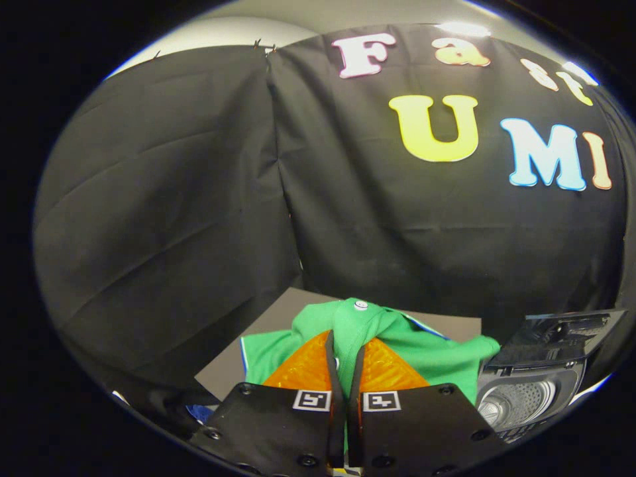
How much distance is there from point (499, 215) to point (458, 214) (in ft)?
0.555

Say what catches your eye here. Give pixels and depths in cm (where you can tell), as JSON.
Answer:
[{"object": "counter", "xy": [445, 326], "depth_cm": 25.3}, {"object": "green shirt", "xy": [415, 352]}]

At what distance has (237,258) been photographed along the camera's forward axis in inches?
29.67

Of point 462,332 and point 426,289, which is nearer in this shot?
point 462,332

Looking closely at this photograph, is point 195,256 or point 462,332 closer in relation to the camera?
point 462,332

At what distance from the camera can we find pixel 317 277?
1023mm

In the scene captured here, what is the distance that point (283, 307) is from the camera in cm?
39.1

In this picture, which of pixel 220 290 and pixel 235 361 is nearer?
pixel 235 361

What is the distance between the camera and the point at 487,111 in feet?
1.382

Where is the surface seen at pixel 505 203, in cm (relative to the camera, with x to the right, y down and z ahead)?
(65.8, -15.1, 52.9)

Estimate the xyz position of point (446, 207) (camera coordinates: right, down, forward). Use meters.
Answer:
(0.455, -0.134, 0.660)

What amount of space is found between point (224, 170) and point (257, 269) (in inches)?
17.81

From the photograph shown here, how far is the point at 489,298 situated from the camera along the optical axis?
2.202ft

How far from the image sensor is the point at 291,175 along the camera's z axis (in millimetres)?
865

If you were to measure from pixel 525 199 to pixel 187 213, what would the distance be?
1.176m

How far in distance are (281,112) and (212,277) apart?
2.588 feet

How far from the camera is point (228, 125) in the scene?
666 millimetres

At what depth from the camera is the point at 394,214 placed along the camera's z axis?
0.769 meters
